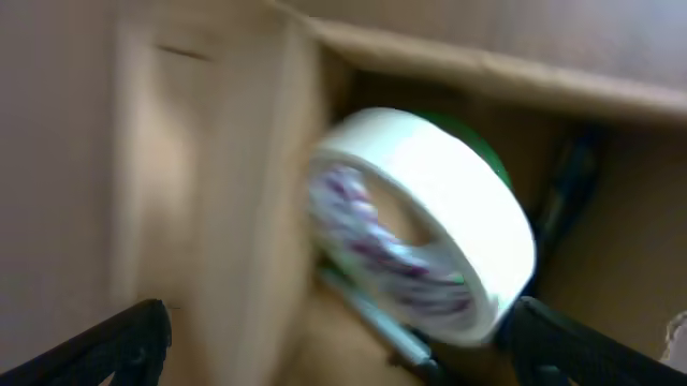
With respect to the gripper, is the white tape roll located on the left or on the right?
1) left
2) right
2)

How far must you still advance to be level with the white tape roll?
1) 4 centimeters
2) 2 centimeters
1)

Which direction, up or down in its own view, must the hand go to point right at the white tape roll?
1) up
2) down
1)

